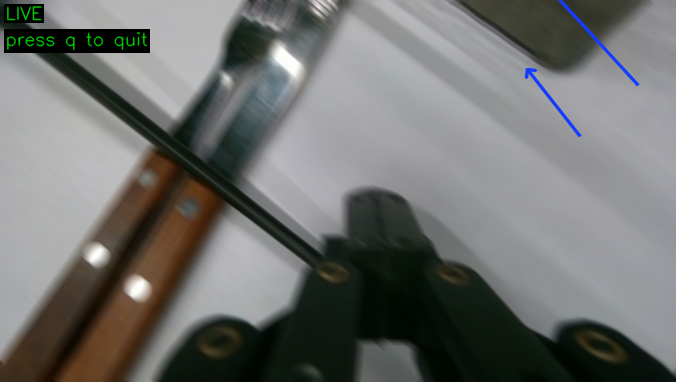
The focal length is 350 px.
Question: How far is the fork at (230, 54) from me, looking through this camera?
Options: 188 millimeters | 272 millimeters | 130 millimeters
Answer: 130 millimeters

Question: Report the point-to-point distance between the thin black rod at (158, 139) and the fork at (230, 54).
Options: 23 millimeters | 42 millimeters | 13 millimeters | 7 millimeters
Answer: 42 millimeters

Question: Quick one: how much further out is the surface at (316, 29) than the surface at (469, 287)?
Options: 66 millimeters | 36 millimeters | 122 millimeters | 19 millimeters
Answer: 66 millimeters

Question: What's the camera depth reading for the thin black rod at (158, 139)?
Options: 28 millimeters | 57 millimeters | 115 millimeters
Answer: 115 millimeters

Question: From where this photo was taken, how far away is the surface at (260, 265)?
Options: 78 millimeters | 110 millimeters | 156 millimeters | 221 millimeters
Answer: 110 millimeters

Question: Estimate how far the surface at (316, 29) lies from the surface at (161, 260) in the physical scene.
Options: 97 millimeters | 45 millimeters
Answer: 97 millimeters

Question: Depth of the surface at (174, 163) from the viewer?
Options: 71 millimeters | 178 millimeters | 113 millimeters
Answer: 113 millimeters

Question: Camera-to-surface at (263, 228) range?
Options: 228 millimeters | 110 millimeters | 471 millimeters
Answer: 110 millimeters

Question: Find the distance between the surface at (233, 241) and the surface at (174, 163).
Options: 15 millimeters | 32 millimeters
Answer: 32 millimeters

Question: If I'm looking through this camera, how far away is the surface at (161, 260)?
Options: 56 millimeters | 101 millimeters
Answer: 101 millimeters

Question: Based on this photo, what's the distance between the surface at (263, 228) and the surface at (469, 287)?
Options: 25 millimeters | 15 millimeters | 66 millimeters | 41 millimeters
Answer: 66 millimeters

